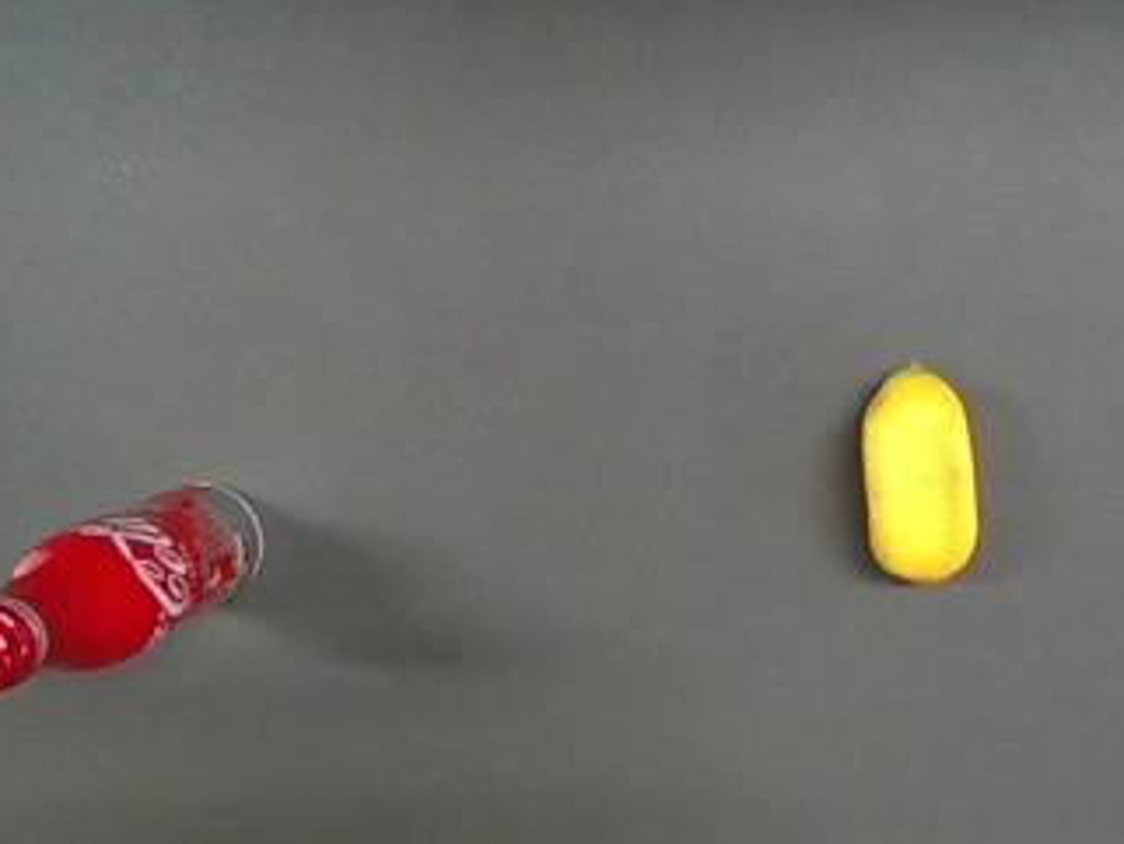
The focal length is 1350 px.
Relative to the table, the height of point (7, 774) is 0.0 cm.
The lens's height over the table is 57.8 cm.
